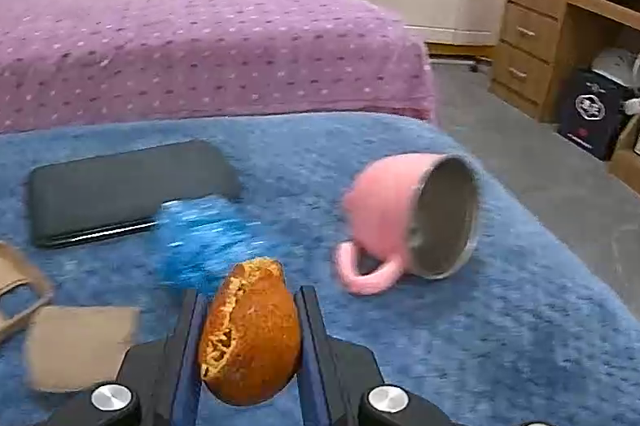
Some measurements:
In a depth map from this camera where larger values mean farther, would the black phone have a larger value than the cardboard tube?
yes
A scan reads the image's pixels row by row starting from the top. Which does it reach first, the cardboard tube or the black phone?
the black phone
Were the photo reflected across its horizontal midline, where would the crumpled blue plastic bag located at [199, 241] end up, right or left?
left
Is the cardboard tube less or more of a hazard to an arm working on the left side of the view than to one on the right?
more
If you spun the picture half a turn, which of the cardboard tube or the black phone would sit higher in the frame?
the cardboard tube
